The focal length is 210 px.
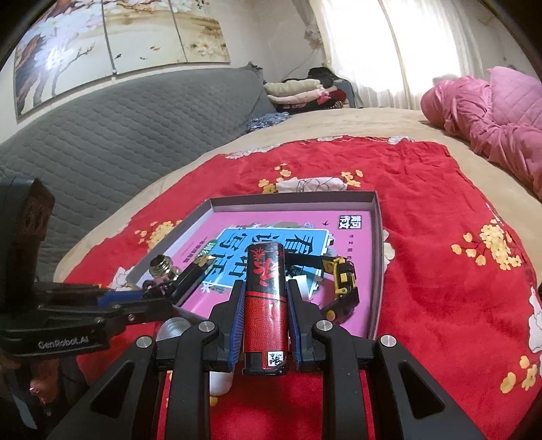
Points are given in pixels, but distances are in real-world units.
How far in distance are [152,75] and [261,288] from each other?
127.5 cm

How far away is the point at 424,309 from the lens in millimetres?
144

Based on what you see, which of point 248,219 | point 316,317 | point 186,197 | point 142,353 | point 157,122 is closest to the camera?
point 142,353

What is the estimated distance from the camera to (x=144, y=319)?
4.95 inches

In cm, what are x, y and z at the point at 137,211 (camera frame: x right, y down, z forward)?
(-41.1, -6.4, 56.7)

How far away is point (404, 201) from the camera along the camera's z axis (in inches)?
10.84

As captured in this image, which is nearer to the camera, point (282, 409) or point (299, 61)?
point (282, 409)

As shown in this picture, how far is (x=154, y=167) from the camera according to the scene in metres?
0.82

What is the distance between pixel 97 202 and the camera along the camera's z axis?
0.60m

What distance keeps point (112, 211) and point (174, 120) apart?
562 mm

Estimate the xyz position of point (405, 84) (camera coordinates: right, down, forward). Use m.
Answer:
(1.636, -1.739, 1.586)

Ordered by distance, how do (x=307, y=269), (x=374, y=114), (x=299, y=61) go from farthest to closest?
(x=299, y=61)
(x=374, y=114)
(x=307, y=269)

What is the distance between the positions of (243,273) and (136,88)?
1059mm

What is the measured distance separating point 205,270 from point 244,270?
50 mm

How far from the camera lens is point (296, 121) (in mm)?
1221

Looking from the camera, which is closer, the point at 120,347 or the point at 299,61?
the point at 120,347

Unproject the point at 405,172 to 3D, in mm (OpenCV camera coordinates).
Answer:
(277, -119, 340)

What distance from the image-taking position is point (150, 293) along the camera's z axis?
0.491 feet

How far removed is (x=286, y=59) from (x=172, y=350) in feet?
10.17

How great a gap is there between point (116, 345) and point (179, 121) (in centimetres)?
106.3

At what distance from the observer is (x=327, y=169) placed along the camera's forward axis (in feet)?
1.44

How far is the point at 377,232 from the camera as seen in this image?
21.8 cm
